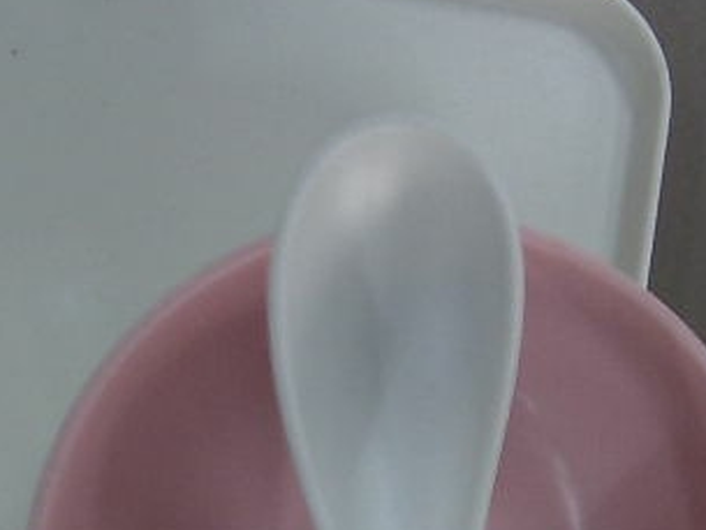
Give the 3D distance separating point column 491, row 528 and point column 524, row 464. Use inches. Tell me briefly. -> The distance separating point column 491, row 528 and point column 524, row 464 is roughly 0.7 in.
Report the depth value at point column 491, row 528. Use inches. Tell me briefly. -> In this image, the depth of point column 491, row 528 is roughly 9.6 in.
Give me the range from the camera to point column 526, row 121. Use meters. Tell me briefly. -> The camera is separated from point column 526, row 121 by 0.301 m.
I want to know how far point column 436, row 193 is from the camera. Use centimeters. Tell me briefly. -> The camera is separated from point column 436, row 193 by 17.5 cm.
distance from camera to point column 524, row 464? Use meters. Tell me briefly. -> Point column 524, row 464 appears at a camera distance of 0.243 m.
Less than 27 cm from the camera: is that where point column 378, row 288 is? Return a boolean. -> True
